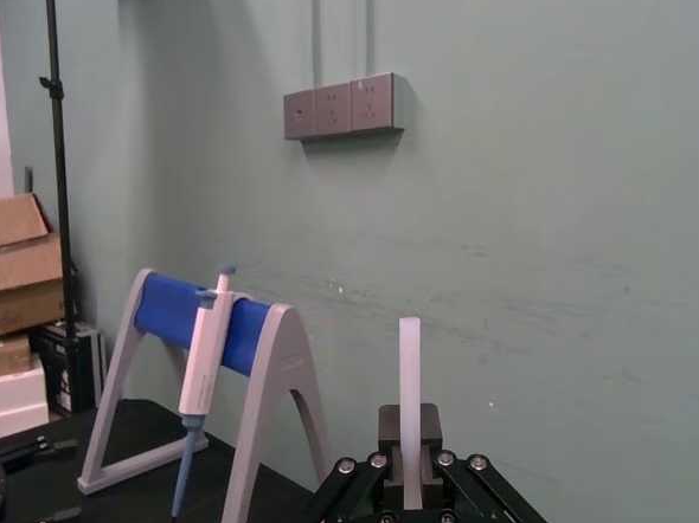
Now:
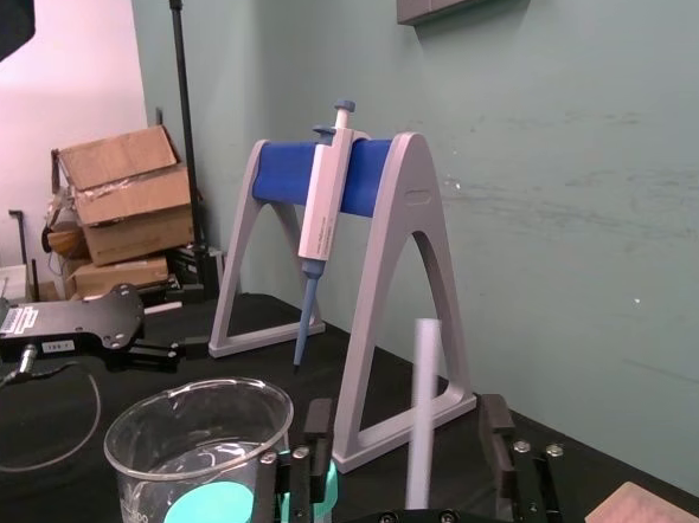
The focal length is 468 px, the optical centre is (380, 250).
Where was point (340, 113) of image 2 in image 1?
[222, 277]
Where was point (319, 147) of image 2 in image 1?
[201, 310]
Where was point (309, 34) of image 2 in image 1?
[200, 128]
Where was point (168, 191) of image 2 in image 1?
[36, 264]
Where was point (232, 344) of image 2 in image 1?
[106, 477]
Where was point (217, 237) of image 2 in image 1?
[93, 312]
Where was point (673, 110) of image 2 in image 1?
[510, 250]
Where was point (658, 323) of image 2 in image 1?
[507, 425]
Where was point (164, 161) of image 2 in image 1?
[32, 231]
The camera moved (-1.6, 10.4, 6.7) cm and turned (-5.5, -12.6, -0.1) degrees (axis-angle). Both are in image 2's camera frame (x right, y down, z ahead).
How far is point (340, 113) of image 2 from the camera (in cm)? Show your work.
In image 1: (222, 277)
Lens distortion: small
With the camera's turn undone = (222, 277) rotated by (5.5, 12.6, 0.1) degrees = (331, 231)
Disparity in y = 231 − 113 = 118 px
Pixels from centre = 231 − 250 = -19 px
Depth = (focal length × move down − pixels from centre × move ahead) / disparity = (468 × 10.4 − (-19) × 6.7) / 118 = (4867.2 − (-127.3)) / 118 = 4994.5 / 118 = 42.3 cm
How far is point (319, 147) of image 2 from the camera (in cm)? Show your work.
In image 1: (201, 310)
Lens distortion: small
With the camera's turn undone = (201, 310) rotated by (5.5, 12.6, 0.1) degrees = (312, 262)
Disparity in y = 262 − 147 = 115 px
Pixels from centre = 262 − 250 = 12 px
Depth = (focal length × move down − pixels from centre × move ahead) / disparity = (468 × 10.4 − 12 × 6.7) / 115 = (4867.2 − 80.4) / 115 = 4786.8 / 115 = 41.6 cm
